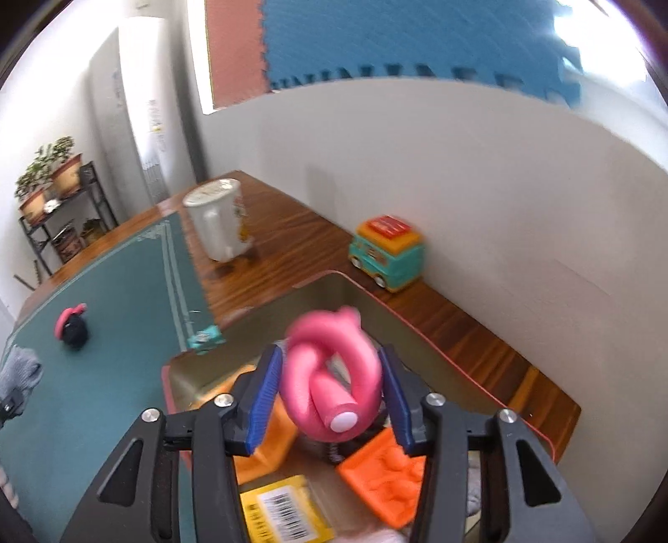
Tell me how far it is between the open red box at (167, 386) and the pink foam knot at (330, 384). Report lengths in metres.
0.132

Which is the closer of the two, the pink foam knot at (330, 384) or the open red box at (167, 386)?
pink foam knot

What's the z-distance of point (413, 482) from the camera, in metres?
0.103

